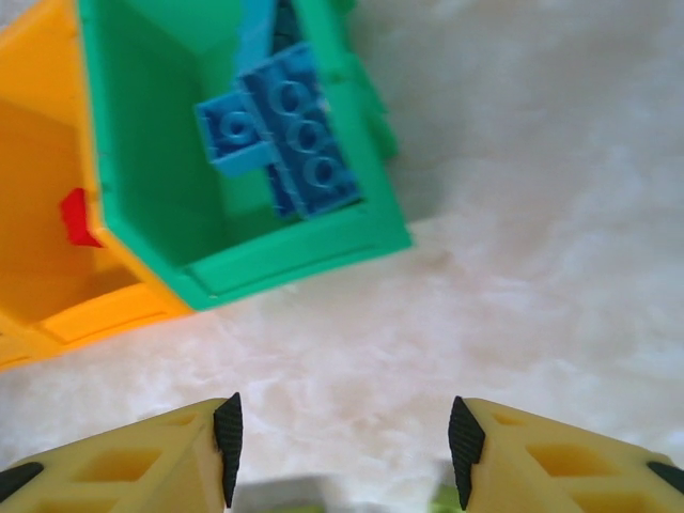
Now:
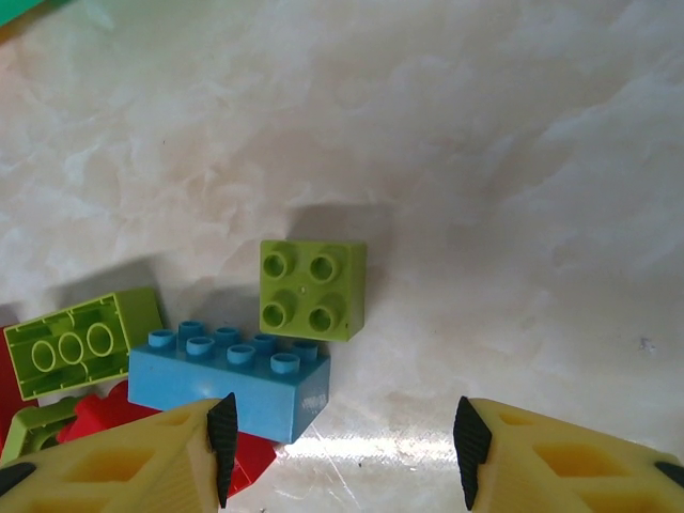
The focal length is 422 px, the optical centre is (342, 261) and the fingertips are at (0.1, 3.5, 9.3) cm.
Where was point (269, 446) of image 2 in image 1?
out of view
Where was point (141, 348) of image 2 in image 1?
out of view
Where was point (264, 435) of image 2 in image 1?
out of view
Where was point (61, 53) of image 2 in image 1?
[252, 304]
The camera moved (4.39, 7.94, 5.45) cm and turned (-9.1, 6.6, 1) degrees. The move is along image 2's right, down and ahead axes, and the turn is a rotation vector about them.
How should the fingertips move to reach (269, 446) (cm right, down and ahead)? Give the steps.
In image 1: out of view, so can't triangulate
Depth by eye: about 16.0 cm
Right of the camera = (x - centre x) * depth / focal length = (269 - 342) * 16.0 / 422 = -2.8 cm
Down from the camera = (y - centre y) * depth / focal length = (446 - 261) * 16.0 / 422 = 7.0 cm
From the fingertips = (right, down, depth) - fingertips = (-2.8, 7.0, 16.0) - (0.1, 3.5, 9.3) = (-2.9, 3.5, 6.7) cm
Between the fingers? no
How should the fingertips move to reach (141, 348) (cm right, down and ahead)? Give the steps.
In image 1: out of view, so can't triangulate
Depth by eye: about 14.5 cm
Right of the camera = (x - centre x) * depth / focal length = (141 - 342) * 14.5 / 422 = -6.9 cm
Down from the camera = (y - centre y) * depth / focal length = (348 - 261) * 14.5 / 422 = 3.0 cm
From the fingertips = (right, down, depth) - fingertips = (-6.9, 3.0, 14.5) - (0.1, 3.5, 9.3) = (-7.0, -0.5, 5.2) cm
Between the fingers? no
